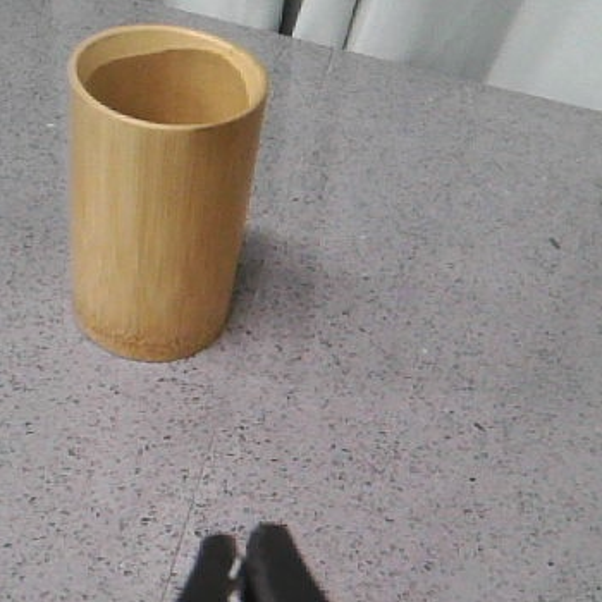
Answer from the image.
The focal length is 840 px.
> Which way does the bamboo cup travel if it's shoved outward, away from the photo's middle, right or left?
left
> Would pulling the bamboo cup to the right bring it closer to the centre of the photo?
yes
